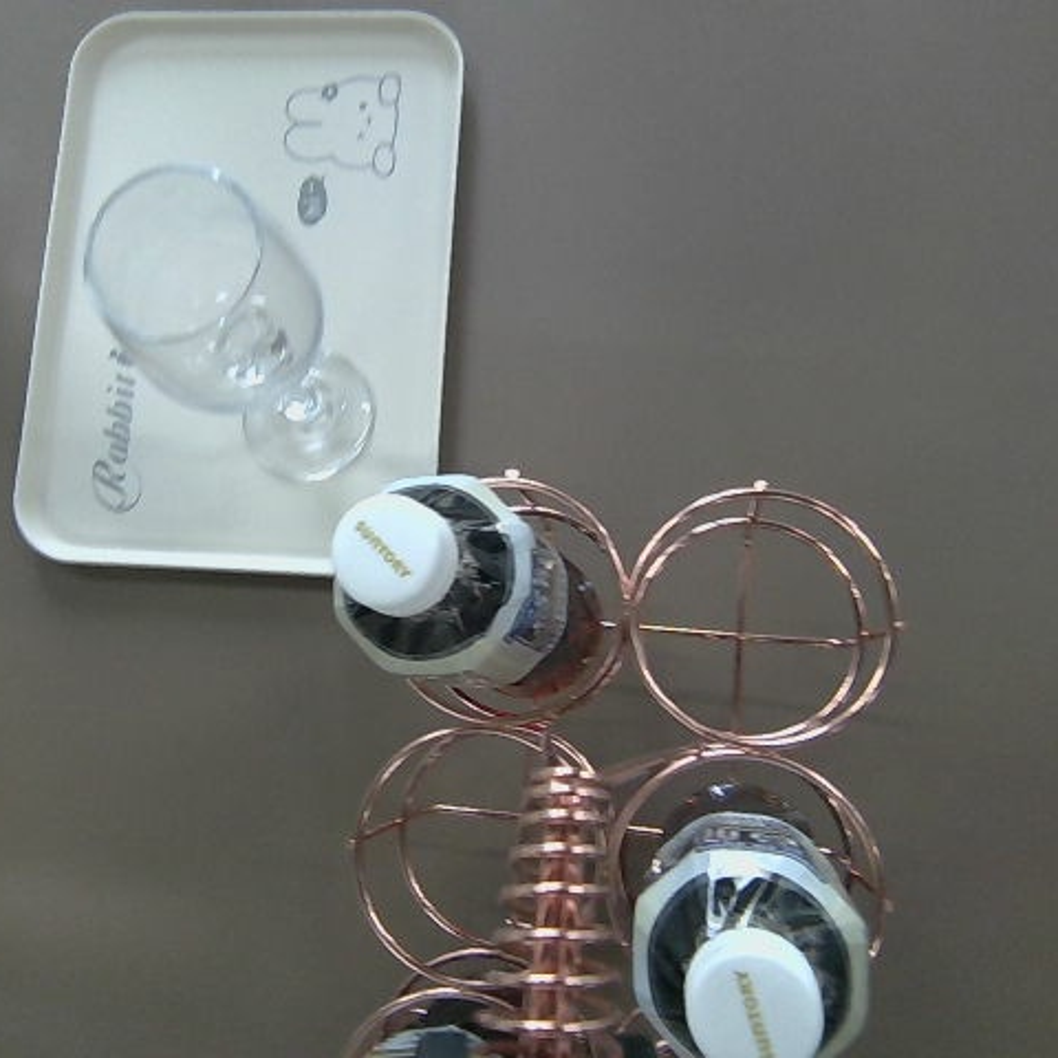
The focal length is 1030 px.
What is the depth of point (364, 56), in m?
0.53
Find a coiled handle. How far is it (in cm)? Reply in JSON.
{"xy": [556, 880], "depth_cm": 33.7}
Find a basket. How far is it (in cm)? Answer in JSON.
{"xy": [765, 640], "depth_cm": 47.7}
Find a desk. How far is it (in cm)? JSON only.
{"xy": [858, 267], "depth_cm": 49.3}
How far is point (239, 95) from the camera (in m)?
0.53
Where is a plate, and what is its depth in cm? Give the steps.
Pixel: (397, 267)
Edge pixels: (43, 276), (448, 301)
Size in pixels = sqrt((448 - 43)^2 + (301 - 276)^2) = 406 px
True size: about 21.0 cm
Depth = focal length * true size / size in pixels = 1030 * 21.0 / 406 = 53.3 cm
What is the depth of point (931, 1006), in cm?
45.6
